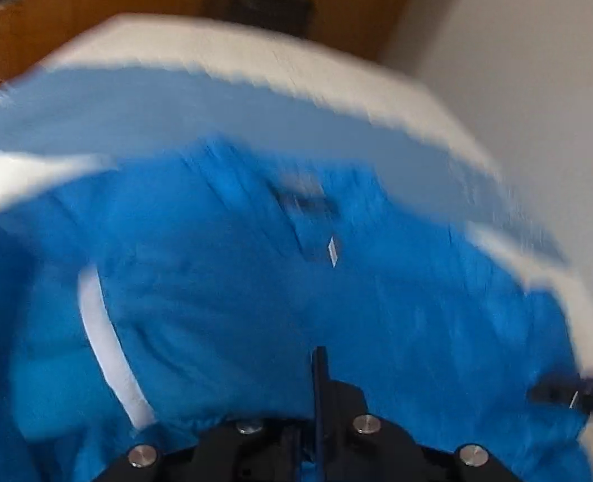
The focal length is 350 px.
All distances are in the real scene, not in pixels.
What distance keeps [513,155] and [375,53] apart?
1753mm

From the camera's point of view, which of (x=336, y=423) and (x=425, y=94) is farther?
(x=425, y=94)

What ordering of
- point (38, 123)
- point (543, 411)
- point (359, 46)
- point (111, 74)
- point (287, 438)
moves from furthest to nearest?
point (359, 46), point (111, 74), point (38, 123), point (543, 411), point (287, 438)

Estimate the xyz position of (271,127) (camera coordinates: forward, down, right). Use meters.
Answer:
(0.406, -0.141, -0.032)

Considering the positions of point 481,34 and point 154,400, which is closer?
point 154,400

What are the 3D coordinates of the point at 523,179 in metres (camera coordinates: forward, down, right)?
(1.115, -0.269, 0.891)

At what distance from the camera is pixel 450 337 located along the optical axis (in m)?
0.23

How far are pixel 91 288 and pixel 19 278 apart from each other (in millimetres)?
51

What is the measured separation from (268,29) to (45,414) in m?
1.83

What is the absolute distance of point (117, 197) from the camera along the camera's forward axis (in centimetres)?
22.1

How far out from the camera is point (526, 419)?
7.27 inches

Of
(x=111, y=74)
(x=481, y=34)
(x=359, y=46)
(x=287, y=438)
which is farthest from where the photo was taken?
(x=359, y=46)

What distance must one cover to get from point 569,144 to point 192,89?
1.22m

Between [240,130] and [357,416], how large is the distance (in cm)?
35.5

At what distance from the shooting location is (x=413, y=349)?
0.22 metres

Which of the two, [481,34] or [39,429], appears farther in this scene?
[481,34]

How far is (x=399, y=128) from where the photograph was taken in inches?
22.83

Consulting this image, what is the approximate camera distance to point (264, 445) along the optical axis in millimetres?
73

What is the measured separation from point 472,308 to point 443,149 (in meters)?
0.43

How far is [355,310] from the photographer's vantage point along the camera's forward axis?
229 mm

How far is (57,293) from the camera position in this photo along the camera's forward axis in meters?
0.16

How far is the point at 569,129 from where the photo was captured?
0.89 m

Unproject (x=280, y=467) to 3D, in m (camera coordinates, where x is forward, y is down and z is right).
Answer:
(0.066, 0.052, -0.004)
